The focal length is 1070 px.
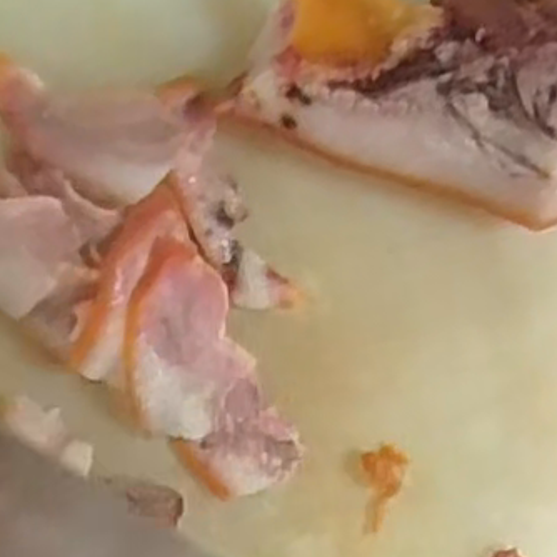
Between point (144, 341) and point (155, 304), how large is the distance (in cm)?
1.2

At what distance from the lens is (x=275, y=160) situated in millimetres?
342

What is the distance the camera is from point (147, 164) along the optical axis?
0.32 metres

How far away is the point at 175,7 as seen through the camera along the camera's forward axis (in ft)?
1.10

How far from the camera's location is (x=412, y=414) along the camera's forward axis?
354 mm

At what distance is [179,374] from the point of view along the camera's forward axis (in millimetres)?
325

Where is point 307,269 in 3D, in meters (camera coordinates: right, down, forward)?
(0.009, -0.003, 0.349)

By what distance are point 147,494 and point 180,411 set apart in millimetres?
28

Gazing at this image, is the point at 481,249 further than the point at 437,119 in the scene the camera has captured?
Yes

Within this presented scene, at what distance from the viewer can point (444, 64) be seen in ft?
1.01

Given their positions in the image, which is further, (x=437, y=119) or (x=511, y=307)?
(x=511, y=307)

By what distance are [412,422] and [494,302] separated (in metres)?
0.05

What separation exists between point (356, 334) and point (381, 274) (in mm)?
21

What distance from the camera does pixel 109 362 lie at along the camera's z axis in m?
0.32

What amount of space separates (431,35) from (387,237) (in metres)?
0.07

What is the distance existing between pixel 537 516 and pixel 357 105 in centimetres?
15.2

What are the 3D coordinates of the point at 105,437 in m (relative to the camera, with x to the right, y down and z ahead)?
(-0.054, 0.050, 0.337)

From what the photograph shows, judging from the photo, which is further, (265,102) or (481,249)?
(481,249)

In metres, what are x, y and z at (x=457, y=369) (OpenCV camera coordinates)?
(0.060, 0.030, 0.356)

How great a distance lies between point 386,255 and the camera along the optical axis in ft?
1.15

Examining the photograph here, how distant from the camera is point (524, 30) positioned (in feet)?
1.00
